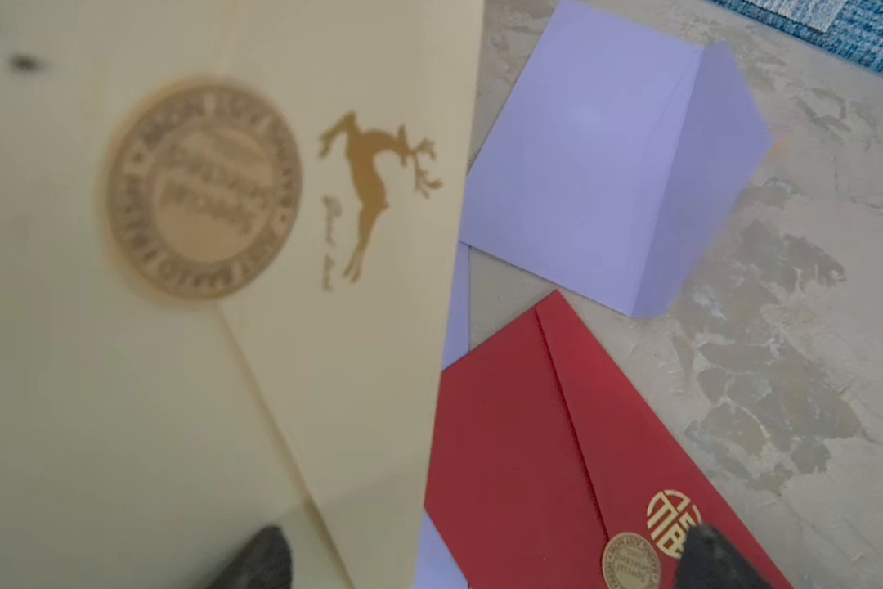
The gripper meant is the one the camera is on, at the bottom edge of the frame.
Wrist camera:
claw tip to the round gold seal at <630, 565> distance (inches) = 6.6
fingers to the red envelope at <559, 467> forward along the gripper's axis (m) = 0.122
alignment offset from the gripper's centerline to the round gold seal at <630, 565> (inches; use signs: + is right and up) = (2.3, -4.9)
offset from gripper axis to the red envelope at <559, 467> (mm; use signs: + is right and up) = (31, -104)
